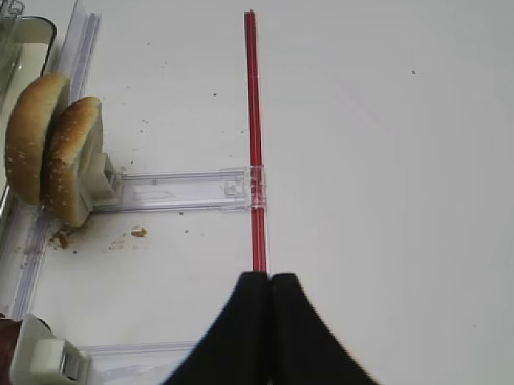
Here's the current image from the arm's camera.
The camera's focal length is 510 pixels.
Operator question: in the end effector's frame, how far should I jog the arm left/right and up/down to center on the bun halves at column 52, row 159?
13.1 centimetres to the left, then 4.1 centimetres down.
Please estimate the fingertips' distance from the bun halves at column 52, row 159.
~23.5 centimetres.
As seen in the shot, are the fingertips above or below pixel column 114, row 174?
Below.
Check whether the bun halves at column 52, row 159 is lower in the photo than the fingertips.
No.
